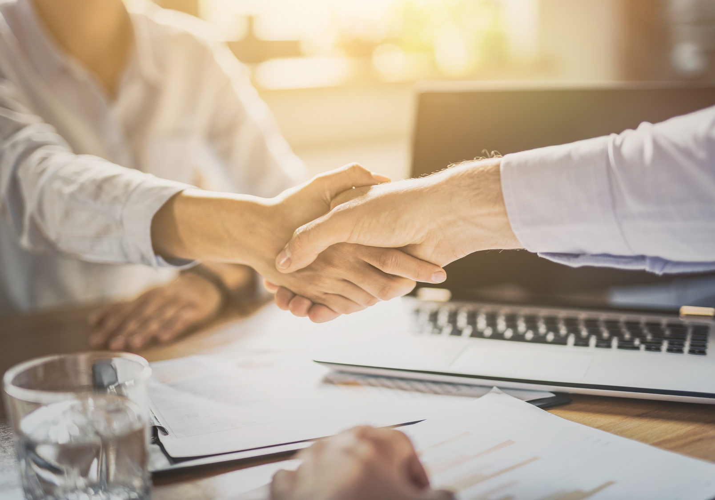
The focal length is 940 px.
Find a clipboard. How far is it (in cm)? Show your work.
Pixel: (257, 455)
Edge pixels: (149, 463), (569, 401)
Apparent size = √((569 − 149)² + (463 − 401)²) = 425 px
Real size ≈ 31.2 cm
Distance from the camera = focal length × real size / apparent size = 940 × 31.2 / 425 = 69.0 cm
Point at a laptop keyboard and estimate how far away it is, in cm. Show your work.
Pixel: (566, 329)
Edge pixels: (416, 318), (705, 340)
Apparent size = √((705 − 416)² + (340 − 318)²) = 290 px
Real size ≈ 26.9 cm
Distance from the camera = focal length × real size / apparent size = 940 × 26.9 / 290 = 87.2 cm
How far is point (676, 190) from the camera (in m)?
0.735
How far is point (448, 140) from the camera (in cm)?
106.2
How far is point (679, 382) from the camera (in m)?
0.749
